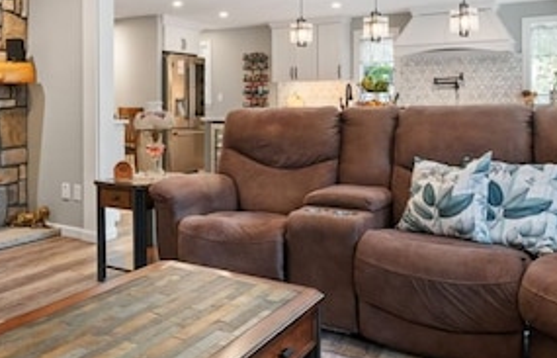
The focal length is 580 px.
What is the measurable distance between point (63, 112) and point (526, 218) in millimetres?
3403

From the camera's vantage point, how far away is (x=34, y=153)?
482 centimetres

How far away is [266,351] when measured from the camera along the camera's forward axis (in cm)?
170

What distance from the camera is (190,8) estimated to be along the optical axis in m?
7.50

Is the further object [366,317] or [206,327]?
[366,317]

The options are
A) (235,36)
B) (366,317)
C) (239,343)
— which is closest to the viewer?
(239,343)

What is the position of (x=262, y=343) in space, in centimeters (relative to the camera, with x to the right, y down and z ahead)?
(-6, 43, 164)

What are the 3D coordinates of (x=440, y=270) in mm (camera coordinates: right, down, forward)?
(619, 355, 2622)

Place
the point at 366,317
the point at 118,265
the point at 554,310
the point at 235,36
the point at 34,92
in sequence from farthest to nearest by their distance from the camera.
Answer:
the point at 235,36 → the point at 34,92 → the point at 118,265 → the point at 366,317 → the point at 554,310

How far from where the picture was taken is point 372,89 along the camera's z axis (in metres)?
6.36

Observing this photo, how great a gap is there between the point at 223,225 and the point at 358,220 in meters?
0.67

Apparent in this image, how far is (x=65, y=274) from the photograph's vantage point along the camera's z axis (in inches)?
145

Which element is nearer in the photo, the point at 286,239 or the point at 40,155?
the point at 286,239

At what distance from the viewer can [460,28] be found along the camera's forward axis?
5991mm

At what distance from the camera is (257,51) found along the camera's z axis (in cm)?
910

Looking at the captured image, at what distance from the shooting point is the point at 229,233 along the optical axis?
10.1 ft

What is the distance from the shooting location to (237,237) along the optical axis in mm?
3072

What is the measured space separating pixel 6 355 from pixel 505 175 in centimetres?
234

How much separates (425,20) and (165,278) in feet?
21.8

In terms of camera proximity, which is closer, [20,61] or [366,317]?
[366,317]

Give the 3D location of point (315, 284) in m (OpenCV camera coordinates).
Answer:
(0.15, 0.49, 2.98)

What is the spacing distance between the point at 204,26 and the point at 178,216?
250 inches

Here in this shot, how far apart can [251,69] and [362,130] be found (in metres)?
5.86
